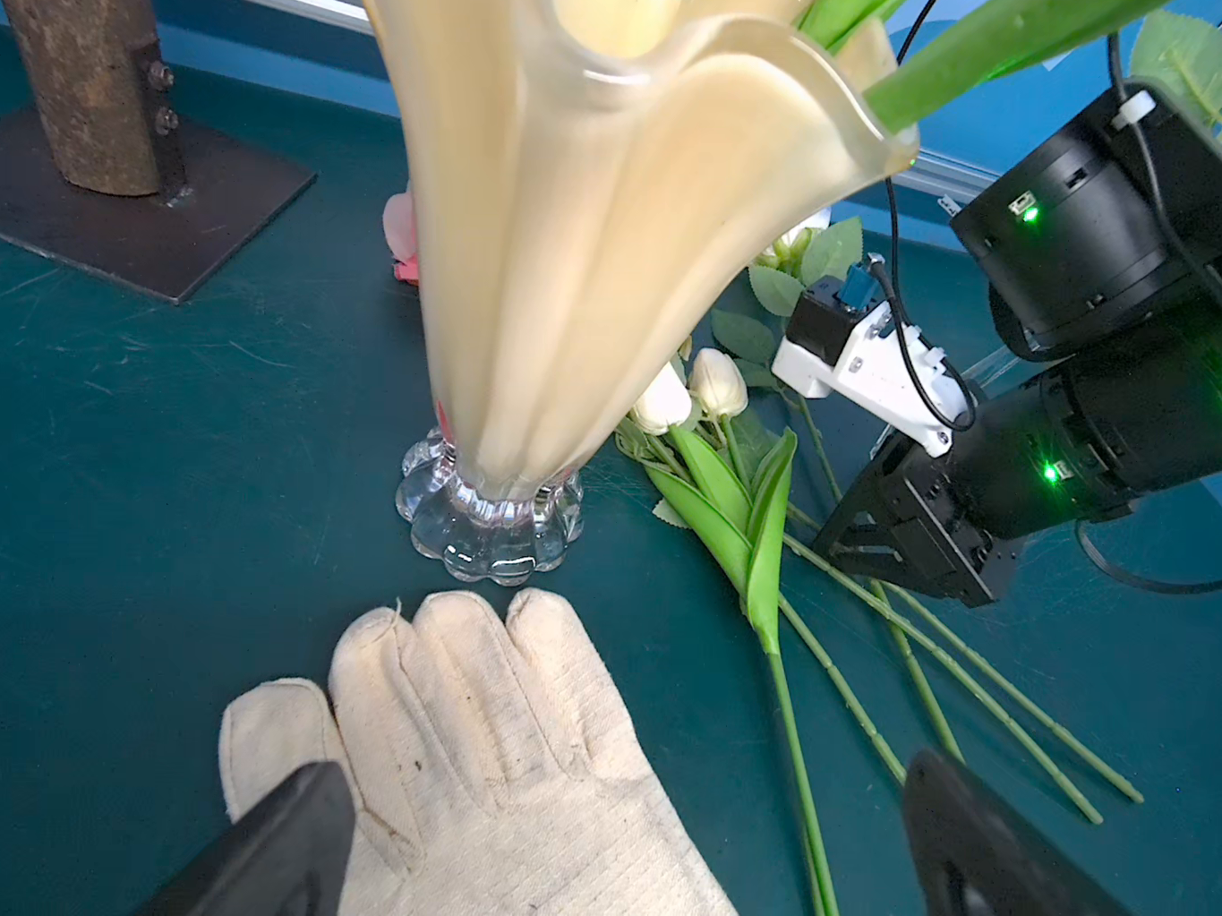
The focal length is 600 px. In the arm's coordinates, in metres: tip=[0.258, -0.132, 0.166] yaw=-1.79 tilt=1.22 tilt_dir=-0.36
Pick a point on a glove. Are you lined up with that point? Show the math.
Glove: at (513, 809)
Where the gripper would land if lowered straight down: (478, 876)
Error right in the picture ≈ 0.009 m
Error up in the picture ≈ 0.018 m
Picture right, in the arm's axes = (cos(yaw), sin(yaw)) = (cos(-1.79), sin(-1.79)) = (-0.217, -0.976)
Picture up, in the arm's axes = (-sin(yaw), cos(yaw)) = (0.976, -0.217)
Move = error right · picture right + error up · picture up = 0.009 · (-0.217, -0.976) + 0.018 · (0.976, -0.217) = (0.016, -0.013) m
New position = tip + move = (0.258, -0.132) + (0.016, -0.013) = (0.274, -0.145) m
Length of the move = √(0.016² + (-0.013)²) = 0.021 m
Lined up (within 0.02 m)? 0.021 ≥ 0.02, so no
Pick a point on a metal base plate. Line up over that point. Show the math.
Metal base plate: at (149, 242)
Where the gripper would land if lowered straight down: (478, 876)
Error right in the picture ≈ -0.206 m
Error up in the picture ≈ 0.241 m
Picture right, in the arm's axes = (cos(yaw), sin(yaw)) = (cos(-1.79), sin(-1.79)) = (-0.217, -0.976)
Picture up, in the arm's axes = (-sin(yaw), cos(yaw)) = (0.976, -0.217)
Move = error right · picture right + error up · picture up = -0.206 · (-0.217, -0.976) + 0.241 · (0.976, -0.217) = (0.280, 0.149) m
New position = tip + move = (0.258, -0.132) + (0.280, 0.149) = (0.538, 0.017) m
Length of the move = √(0.280² + 0.149²) = 0.317 m
Lined up already (within 0.02 m)? 0.317 ≥ 0.02, so no
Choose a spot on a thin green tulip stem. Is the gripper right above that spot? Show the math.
Thin green tulip stem: at (1104, 768)
Where the gripper would land if lowered straight down: (478, 876)
Error right in the picture ≈ 0.327 m
Error up in the picture ≈ 0.055 m
Picture right, in the arm's axes = (cos(yaw), sin(yaw)) = (cos(-1.79), sin(-1.79)) = (-0.217, -0.976)
Picture up, in the arm's axes = (-sin(yaw), cos(yaw)) = (0.976, -0.217)
Move = error right · picture right + error up · picture up = 0.327 · (-0.217, -0.976) + 0.055 · (0.976, -0.217) = (-0.017, -0.331) m
New position = tip + move = (0.258, -0.132) + (-0.017, -0.331) = (0.241, -0.463) m
Length of the move = √((-0.017)² + (-0.331)²) = 0.331 m
Lined up (within 0.02 m)? 0.331 ≥ 0.02, so no
